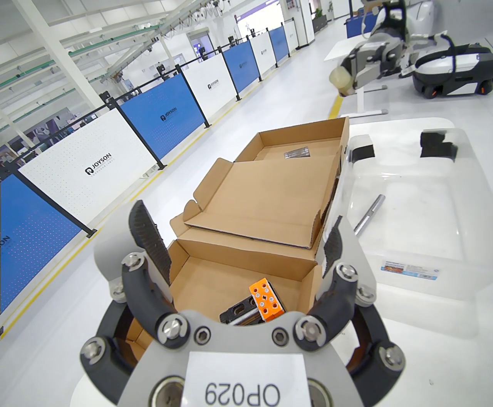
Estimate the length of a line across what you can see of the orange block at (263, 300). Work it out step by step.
Actual span ≈ 3.2 cm
Opposite edges: (256, 304), (275, 295)
Apparent span = √((275 - 256)² + (304 - 295)²) = 21 px
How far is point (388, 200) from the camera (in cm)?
36.4
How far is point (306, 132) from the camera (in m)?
0.64
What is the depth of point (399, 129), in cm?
51.0
